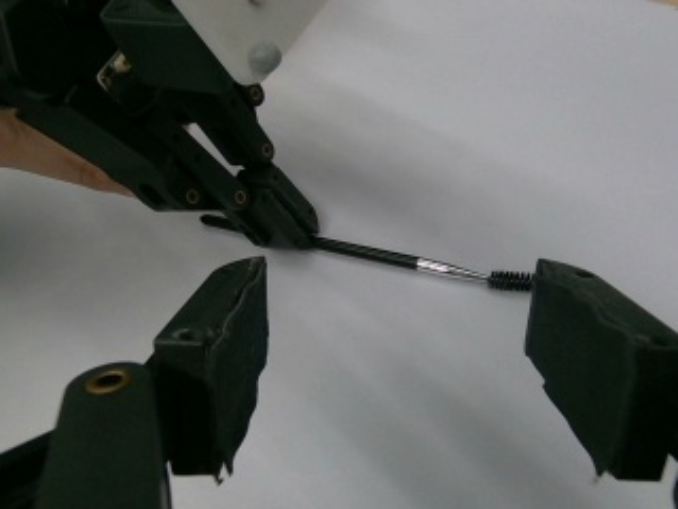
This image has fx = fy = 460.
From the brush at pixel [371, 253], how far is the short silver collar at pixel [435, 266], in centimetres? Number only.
2.9

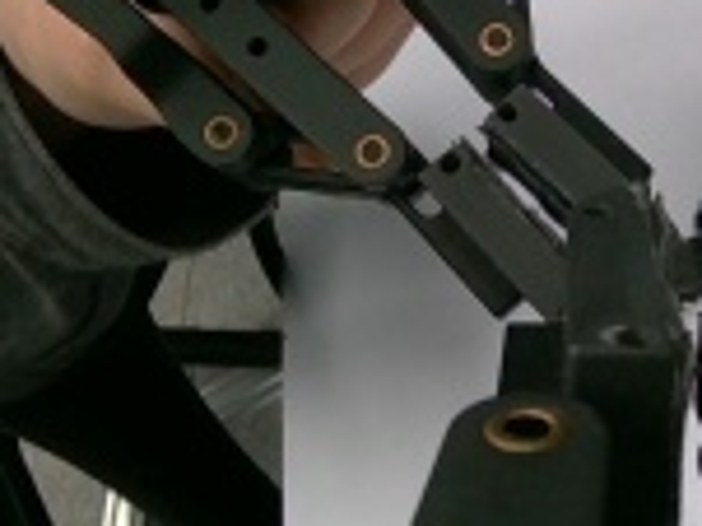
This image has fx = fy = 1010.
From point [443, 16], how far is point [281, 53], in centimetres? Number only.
2.6

